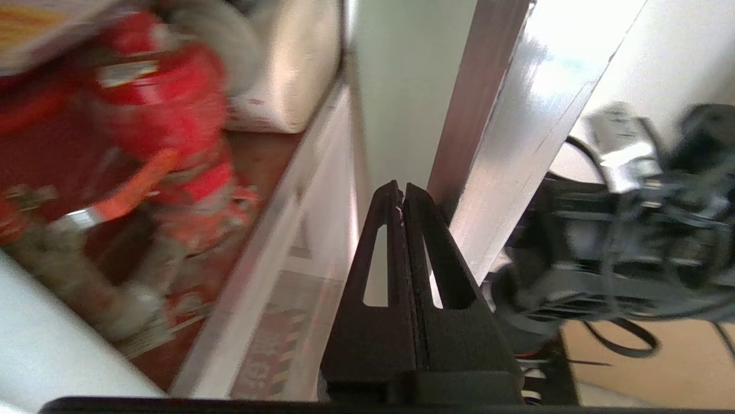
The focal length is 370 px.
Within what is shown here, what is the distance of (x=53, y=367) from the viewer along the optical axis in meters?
0.173

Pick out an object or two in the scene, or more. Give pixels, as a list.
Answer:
- door (517, 150)
- pale rolled hose (286, 64)

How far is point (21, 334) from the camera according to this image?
0.155 m

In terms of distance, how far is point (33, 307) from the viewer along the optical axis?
0.524 ft

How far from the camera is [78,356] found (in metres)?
0.185
